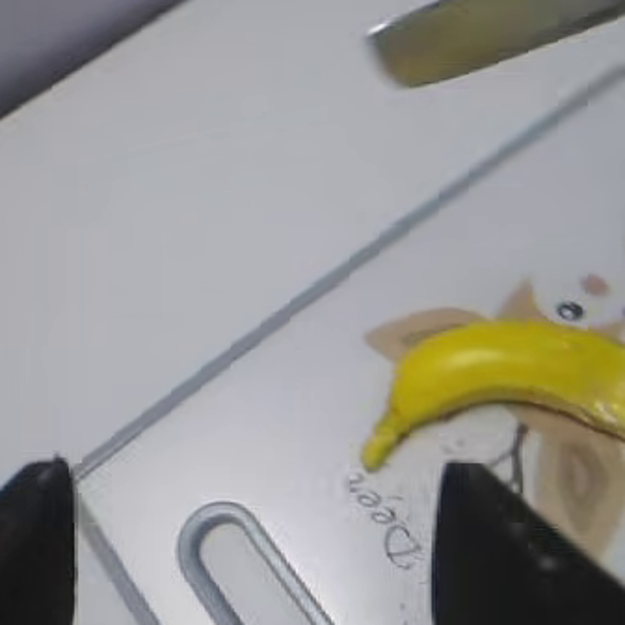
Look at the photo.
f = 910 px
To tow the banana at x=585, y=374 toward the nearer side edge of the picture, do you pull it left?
no

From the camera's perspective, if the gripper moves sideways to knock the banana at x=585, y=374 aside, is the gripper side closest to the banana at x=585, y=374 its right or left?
right

